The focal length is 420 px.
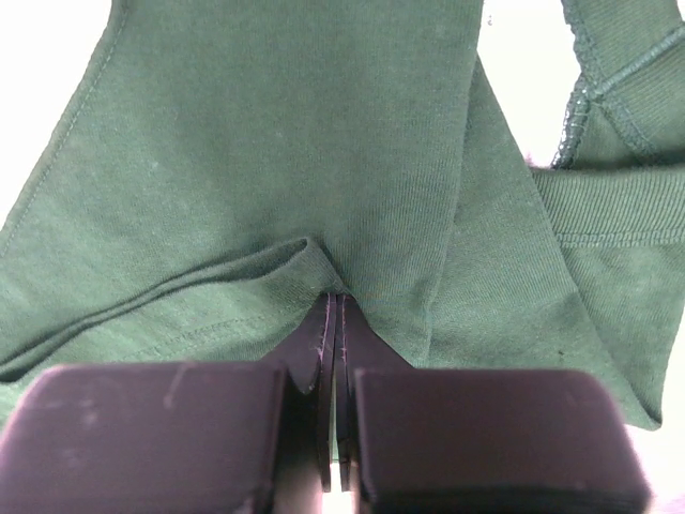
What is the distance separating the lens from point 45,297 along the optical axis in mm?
156

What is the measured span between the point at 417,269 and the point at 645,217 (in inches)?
2.81

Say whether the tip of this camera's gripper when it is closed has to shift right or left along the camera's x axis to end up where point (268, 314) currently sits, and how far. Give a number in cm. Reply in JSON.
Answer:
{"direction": "left", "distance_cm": 2.5}

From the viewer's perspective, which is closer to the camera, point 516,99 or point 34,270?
point 516,99

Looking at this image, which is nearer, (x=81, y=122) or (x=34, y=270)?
(x=81, y=122)

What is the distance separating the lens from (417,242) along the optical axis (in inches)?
5.33

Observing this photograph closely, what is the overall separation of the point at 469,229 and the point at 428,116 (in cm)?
3.8

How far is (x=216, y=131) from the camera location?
0.128 metres

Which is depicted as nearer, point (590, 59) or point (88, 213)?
point (590, 59)

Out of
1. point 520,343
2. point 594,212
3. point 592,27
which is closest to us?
point 592,27

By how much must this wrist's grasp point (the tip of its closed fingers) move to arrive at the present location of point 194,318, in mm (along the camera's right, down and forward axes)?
(-53, 5, 7)

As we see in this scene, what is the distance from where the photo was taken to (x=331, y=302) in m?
0.135

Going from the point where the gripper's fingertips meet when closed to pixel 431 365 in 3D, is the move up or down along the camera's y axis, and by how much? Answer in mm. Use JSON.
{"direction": "down", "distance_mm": 24}

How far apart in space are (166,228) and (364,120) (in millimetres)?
75

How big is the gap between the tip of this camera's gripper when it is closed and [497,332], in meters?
0.059

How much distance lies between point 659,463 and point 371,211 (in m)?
0.169

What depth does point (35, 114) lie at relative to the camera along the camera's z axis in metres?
0.123

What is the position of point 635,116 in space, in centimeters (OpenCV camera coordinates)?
(8.2, -4.0, 11.7)

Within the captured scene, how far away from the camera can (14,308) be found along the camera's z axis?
0.522ft

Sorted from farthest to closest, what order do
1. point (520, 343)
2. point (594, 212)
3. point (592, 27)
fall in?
1. point (520, 343)
2. point (594, 212)
3. point (592, 27)

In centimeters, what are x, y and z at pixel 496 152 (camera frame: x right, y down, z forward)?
(4.6, -3.1, 12.6)

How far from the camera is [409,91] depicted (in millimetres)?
118

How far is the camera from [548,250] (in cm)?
13.6

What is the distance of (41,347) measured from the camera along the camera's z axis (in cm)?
16.7

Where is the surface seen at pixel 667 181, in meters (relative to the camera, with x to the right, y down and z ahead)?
(0.095, -0.022, 0.122)

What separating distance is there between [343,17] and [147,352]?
14.1 centimetres

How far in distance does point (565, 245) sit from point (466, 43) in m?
0.071
